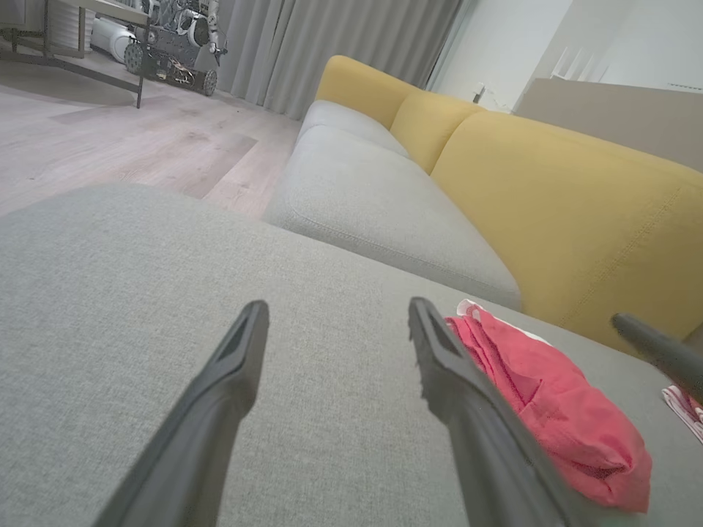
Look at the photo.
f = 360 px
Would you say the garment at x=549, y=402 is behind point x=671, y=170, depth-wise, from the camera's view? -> nope
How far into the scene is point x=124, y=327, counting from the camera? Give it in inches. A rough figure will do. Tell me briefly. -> Point x=124, y=327 has a depth from the camera of 9 in.
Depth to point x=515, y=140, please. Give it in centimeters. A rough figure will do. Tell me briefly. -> The camera sees point x=515, y=140 at a depth of 112 cm.
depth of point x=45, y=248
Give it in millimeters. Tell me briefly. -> The depth of point x=45, y=248 is 282 mm.
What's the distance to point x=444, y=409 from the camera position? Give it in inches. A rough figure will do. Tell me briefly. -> In camera coordinates, point x=444, y=409 has a depth of 3 in.
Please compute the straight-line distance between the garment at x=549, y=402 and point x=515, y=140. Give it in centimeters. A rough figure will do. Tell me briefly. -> Measured in 3D, the distance from the garment at x=549, y=402 to point x=515, y=140 is 106 cm.
